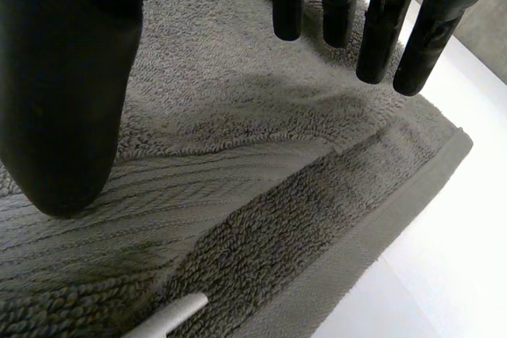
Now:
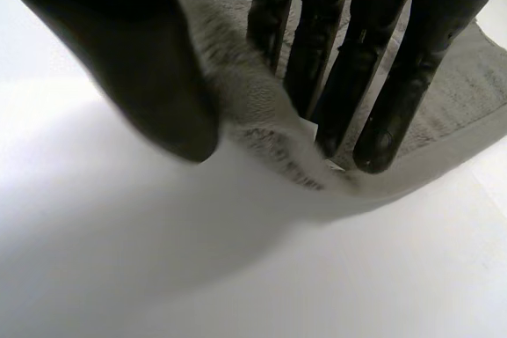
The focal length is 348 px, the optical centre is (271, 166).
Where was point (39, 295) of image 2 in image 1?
out of view
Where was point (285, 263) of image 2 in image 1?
out of view
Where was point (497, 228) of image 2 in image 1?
[409, 327]
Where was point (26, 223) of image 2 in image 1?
out of view
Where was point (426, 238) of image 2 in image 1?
out of view
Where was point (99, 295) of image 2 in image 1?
out of view
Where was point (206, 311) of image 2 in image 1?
out of view
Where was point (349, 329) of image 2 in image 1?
out of view
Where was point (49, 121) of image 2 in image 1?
out of view
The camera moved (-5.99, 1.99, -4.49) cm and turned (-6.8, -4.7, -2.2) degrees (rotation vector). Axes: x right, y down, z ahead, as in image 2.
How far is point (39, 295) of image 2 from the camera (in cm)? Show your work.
Match in image 1: out of view, so can't triangulate
Depth: about 12.0 cm
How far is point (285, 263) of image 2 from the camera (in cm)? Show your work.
Match in image 1: out of view, so can't triangulate
Depth: about 15.0 cm
